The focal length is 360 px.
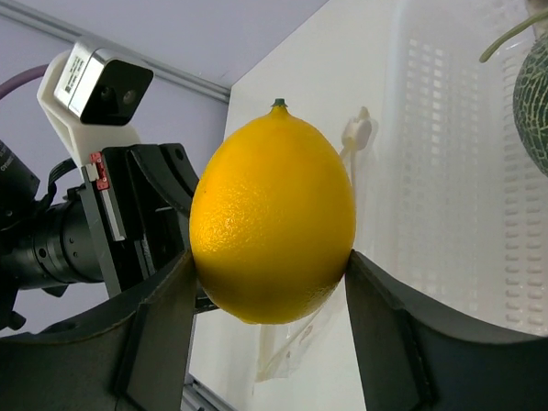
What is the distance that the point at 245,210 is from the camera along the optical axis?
121 millimetres

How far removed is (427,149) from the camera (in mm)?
301

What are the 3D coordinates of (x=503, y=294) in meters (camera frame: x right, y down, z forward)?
(0.186, 0.072, 0.287)

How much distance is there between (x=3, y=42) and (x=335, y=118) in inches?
26.76

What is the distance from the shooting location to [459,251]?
30.0 centimetres

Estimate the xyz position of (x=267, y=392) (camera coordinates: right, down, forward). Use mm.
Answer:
(-10, 279, 529)

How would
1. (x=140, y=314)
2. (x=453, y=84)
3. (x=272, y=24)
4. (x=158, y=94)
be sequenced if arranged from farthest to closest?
(x=158, y=94), (x=272, y=24), (x=453, y=84), (x=140, y=314)

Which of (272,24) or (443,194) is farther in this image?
(272,24)

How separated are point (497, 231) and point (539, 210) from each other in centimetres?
3.5

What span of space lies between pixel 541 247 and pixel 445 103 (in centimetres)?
14.3

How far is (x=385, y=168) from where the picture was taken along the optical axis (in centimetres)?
29.0

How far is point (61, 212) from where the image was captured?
21.9 cm

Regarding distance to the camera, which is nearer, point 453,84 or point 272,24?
point 453,84

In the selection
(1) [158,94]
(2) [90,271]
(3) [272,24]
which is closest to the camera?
(2) [90,271]

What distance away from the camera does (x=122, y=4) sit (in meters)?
0.694

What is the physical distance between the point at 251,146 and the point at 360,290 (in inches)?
2.44

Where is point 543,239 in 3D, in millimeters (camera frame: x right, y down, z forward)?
(206, 26, 270)

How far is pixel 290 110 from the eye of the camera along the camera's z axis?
65.1cm

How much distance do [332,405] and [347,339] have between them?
0.080 metres

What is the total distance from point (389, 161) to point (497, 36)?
0.562 feet

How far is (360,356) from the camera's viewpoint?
0.122m

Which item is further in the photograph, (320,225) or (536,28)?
(536,28)

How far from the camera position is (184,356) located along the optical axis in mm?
121
